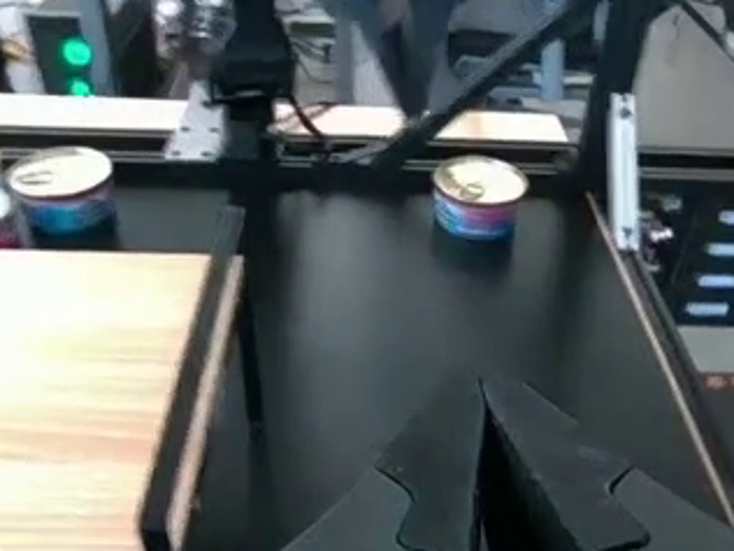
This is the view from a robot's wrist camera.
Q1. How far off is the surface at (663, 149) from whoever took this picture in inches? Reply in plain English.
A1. The photo places the surface at (663, 149) at a depth of 32.7 inches.

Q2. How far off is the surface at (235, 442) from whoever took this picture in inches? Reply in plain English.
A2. The photo places the surface at (235, 442) at a depth of 20.4 inches.

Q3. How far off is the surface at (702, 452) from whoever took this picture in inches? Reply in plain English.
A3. The photo places the surface at (702, 452) at a depth of 20.2 inches.

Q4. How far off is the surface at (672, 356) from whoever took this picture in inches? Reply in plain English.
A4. The photo places the surface at (672, 356) at a depth of 23.2 inches.

